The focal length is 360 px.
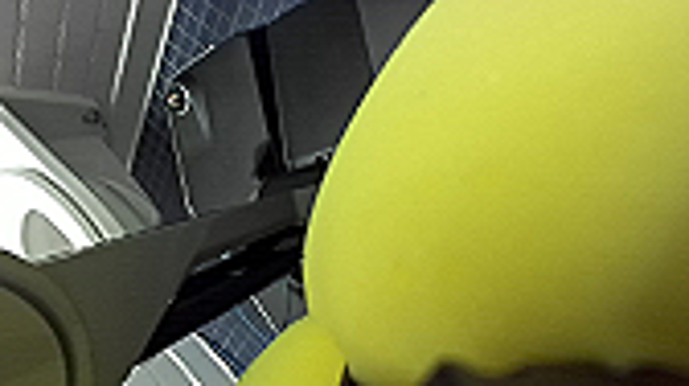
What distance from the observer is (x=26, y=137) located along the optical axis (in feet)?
2.468

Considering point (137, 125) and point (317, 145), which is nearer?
point (317, 145)

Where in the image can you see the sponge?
(514,186)

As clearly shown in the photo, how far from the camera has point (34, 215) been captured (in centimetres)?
80.6

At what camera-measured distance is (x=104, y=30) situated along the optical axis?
92.1 centimetres

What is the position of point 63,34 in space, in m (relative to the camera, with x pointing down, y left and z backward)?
(-0.390, 0.656, -0.861)

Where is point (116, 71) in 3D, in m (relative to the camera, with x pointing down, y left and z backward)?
(-0.350, 0.614, -1.005)

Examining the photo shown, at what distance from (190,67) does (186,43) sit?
1.430ft

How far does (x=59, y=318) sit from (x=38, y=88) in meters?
1.029

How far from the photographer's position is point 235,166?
0.608 metres

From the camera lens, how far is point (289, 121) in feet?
1.888

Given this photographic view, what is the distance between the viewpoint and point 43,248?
2.789 feet

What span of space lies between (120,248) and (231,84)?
1.470 feet

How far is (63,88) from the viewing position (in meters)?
0.936

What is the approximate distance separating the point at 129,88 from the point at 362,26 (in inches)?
34.71

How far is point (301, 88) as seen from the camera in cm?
56.3

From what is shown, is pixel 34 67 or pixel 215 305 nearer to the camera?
pixel 215 305

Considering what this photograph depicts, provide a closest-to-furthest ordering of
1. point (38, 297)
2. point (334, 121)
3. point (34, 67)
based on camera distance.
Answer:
point (38, 297), point (334, 121), point (34, 67)
